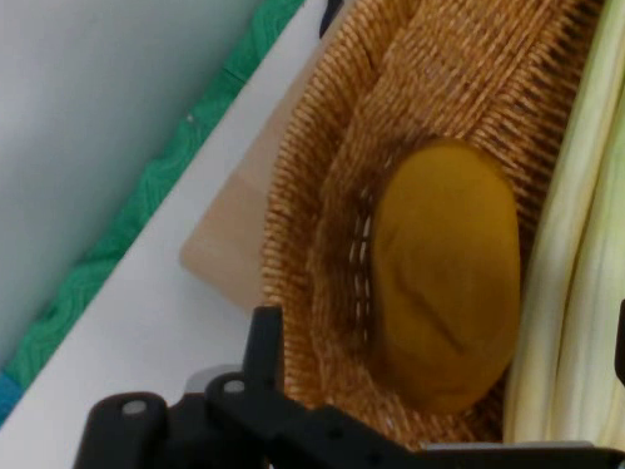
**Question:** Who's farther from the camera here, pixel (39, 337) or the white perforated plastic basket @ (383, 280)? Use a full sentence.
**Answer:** I can't see the white perforated plastic basket here.

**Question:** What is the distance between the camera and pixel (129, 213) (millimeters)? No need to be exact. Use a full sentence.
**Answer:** The depth at pixel (129, 213) is 565 millimeters.

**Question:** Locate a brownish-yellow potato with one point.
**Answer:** (444, 271)

